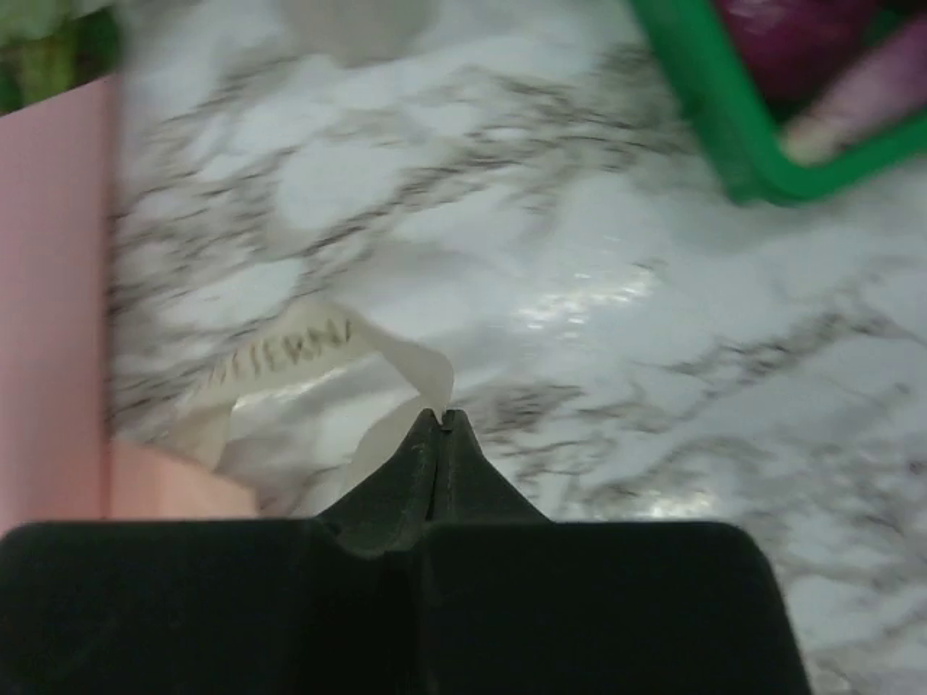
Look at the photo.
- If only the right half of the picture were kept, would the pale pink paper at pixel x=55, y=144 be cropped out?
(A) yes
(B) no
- (A)
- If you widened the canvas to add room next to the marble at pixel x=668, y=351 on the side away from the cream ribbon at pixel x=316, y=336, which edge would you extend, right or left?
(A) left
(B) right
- (B)
